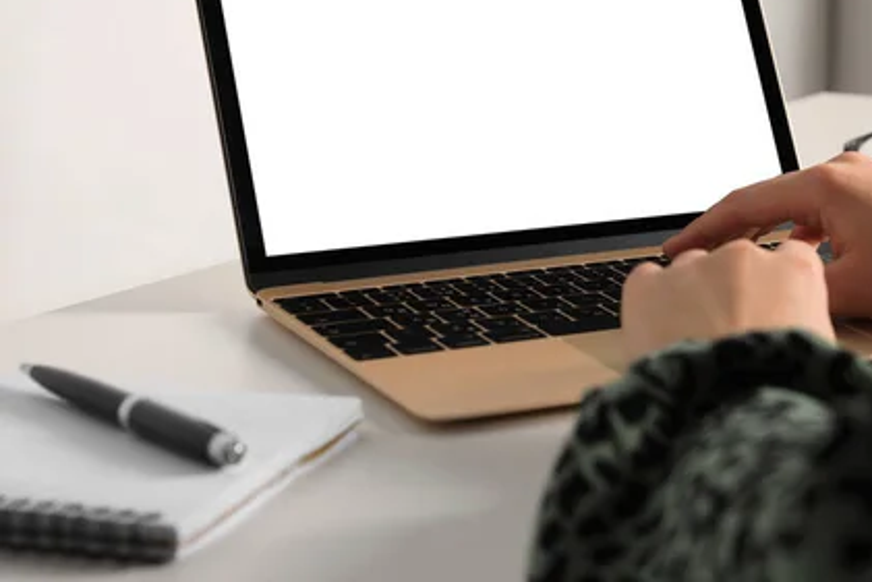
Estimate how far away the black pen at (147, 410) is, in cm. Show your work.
Opposite edges: (21, 368), (242, 458)
Real size parallel to the image plane ≈ 9.4 cm
Size in pixels = √((242 − 21)² + (458 − 368)²) = 239 px
Focal length ≈ 1580 px
Depth = focal length × real size / size in pixels = 1580 × 9.4 / 239 = 62.1 cm
